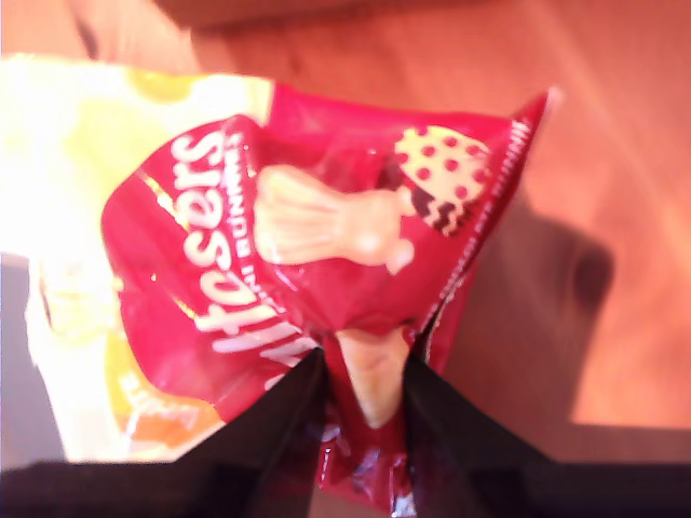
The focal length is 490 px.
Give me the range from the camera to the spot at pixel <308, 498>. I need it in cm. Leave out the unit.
10.9
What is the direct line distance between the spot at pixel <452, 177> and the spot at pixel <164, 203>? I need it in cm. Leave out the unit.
6.8
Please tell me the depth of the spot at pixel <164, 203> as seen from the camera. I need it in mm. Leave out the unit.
117
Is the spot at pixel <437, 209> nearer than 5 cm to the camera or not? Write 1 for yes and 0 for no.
0
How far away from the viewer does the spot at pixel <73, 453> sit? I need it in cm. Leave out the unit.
13.7
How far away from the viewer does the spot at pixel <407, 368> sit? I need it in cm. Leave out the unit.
11.3
